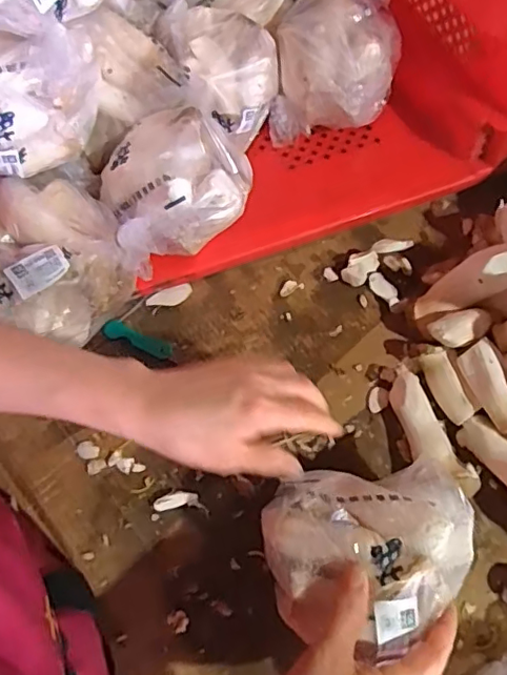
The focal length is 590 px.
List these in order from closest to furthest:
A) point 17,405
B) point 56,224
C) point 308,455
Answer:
point 17,405 → point 56,224 → point 308,455

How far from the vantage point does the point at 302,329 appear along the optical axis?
0.598 meters

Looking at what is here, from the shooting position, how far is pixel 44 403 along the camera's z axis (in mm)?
380

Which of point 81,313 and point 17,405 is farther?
point 81,313

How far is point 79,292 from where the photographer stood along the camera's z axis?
19.60 inches

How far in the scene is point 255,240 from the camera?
23.37 inches

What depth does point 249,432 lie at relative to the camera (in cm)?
41.3

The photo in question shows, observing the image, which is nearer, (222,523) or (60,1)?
(60,1)

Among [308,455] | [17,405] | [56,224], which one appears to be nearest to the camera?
[17,405]

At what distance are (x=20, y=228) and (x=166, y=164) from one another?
138 mm

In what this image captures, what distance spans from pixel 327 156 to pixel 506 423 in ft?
1.100

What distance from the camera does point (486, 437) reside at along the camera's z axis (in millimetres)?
540

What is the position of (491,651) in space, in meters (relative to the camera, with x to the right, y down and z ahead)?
(0.192, 0.249, 0.510)

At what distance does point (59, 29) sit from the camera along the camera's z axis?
41.7 cm

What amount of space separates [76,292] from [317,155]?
1.044 ft

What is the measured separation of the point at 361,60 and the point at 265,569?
1.581 feet

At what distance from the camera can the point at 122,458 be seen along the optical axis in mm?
544

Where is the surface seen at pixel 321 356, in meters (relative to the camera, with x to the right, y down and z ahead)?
(0.067, 0.015, 0.589)

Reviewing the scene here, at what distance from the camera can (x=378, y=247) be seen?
2.041 ft

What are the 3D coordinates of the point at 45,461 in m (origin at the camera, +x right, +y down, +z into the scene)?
(-0.185, 0.104, 0.537)

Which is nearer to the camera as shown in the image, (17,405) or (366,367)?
(17,405)

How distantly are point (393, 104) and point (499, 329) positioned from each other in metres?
0.288

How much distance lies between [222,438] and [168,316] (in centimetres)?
22.0
